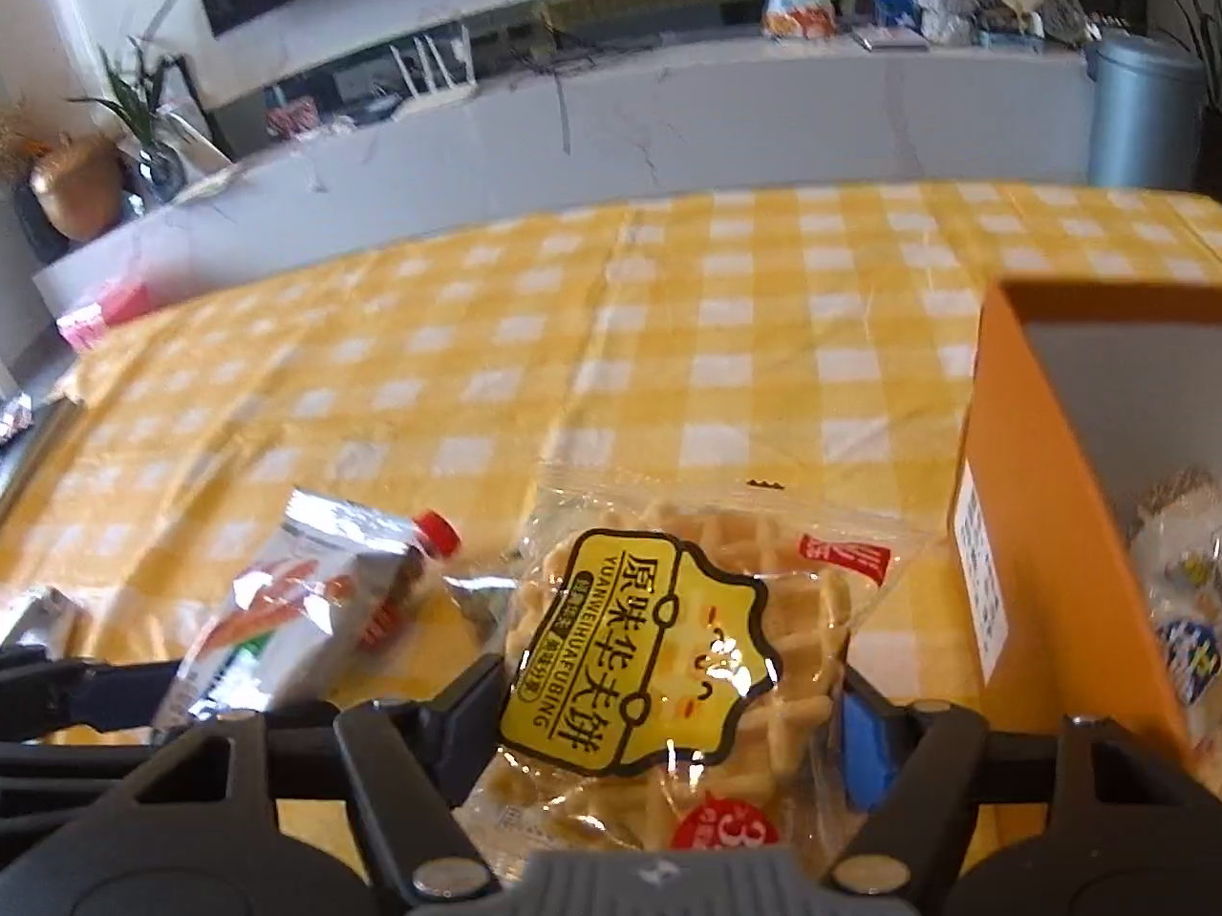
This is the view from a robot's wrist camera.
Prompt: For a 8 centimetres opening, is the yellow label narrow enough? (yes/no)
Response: Yes.

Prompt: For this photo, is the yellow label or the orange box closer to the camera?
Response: The yellow label is the nearer one.

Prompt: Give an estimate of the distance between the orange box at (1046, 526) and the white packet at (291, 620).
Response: Around 18.5 centimetres, point to point.

